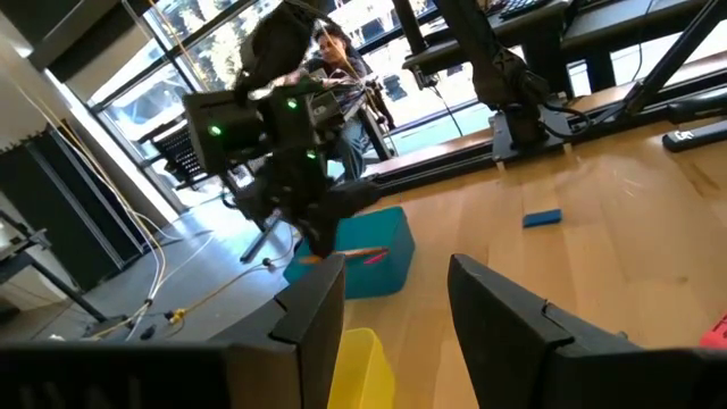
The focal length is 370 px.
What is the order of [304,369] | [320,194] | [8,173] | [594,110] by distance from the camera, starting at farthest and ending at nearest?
[8,173], [594,110], [320,194], [304,369]

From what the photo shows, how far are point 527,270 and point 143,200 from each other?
5311mm

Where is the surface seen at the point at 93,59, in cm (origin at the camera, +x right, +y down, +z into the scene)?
(-305.0, -166.4, 405.9)

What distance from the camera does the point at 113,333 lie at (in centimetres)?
307.9

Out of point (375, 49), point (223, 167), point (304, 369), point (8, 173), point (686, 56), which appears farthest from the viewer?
point (8, 173)

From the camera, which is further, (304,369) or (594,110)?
(594,110)

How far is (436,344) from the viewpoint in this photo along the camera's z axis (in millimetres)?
418

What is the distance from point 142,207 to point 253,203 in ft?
17.036

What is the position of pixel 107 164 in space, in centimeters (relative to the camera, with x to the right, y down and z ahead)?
(-322.2, -55.4, 452.0)

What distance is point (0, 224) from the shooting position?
99.25 inches

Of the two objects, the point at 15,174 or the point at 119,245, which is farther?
the point at 119,245

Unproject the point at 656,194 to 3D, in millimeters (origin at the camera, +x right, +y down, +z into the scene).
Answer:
(350, -17, 442)

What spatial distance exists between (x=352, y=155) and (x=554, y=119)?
2.046 meters

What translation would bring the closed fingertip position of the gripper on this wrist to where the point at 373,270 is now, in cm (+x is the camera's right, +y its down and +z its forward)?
(-0.2, 6.9, 41.0)

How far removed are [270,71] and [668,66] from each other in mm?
538

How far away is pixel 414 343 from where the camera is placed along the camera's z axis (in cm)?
43.5

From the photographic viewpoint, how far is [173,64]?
388.7 centimetres

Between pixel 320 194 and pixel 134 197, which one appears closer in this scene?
pixel 320 194

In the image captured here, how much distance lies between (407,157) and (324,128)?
53.51 inches

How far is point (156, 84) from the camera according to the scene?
409.6 cm

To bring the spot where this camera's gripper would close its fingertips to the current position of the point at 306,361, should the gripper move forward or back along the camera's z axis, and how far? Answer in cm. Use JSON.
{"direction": "back", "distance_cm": 4.6}

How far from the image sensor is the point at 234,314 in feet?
8.116

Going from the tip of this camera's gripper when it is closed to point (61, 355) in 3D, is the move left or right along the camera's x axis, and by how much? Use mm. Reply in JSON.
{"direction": "left", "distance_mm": 40}

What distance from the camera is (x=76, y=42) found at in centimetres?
398.0

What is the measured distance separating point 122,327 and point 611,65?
373.0 cm

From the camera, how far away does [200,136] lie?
350 mm

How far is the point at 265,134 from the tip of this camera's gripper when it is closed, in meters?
0.315
